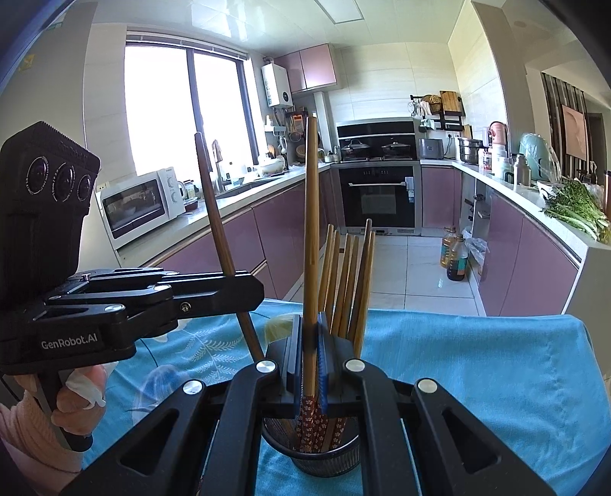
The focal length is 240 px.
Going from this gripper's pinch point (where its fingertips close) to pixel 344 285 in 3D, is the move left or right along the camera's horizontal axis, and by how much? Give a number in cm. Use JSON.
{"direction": "right", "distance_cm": 2.7}

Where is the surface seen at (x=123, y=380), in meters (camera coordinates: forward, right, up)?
(0.268, -0.311, -0.199)

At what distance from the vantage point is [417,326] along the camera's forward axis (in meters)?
0.29

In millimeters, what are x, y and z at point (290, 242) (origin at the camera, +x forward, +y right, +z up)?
(1584, -107, 146)

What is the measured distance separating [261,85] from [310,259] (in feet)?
8.59

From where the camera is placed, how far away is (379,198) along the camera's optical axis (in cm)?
220.0

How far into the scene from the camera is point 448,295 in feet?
4.53

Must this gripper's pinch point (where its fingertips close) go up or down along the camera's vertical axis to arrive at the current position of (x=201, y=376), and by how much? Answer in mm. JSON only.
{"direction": "down", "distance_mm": 125}

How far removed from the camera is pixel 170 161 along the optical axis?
4.316 ft

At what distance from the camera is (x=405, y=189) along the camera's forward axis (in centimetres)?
204.4

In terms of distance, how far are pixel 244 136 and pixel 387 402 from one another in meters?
2.50

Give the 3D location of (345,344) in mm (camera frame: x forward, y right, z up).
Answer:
(94, 16, -34)

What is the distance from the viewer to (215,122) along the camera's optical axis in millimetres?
1654

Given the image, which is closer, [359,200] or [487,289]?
[487,289]

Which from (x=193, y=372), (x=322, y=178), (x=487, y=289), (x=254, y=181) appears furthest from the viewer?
(x=322, y=178)

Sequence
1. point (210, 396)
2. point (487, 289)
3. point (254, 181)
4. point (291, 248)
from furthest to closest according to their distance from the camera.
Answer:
point (254, 181)
point (291, 248)
point (487, 289)
point (210, 396)

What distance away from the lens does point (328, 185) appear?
2265 mm

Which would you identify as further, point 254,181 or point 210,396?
point 254,181

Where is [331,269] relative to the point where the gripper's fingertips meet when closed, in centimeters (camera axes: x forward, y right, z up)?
(4.6, 1.7, 3.3)

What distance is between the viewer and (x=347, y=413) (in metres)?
0.07

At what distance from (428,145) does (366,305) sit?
2.35 m

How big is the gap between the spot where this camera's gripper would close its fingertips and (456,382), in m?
0.22

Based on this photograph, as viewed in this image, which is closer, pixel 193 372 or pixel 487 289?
pixel 193 372

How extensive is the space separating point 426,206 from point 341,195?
34.51 inches

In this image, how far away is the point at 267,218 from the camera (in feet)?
4.25

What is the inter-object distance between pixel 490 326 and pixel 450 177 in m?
2.10

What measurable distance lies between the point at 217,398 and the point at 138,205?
0.99m
